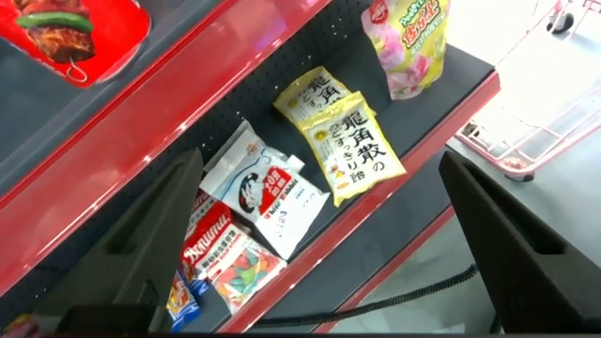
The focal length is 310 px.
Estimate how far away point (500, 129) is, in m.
0.99
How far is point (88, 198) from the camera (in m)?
0.19
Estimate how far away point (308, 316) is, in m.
0.86
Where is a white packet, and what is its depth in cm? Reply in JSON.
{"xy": [251, 179], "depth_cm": 56.8}
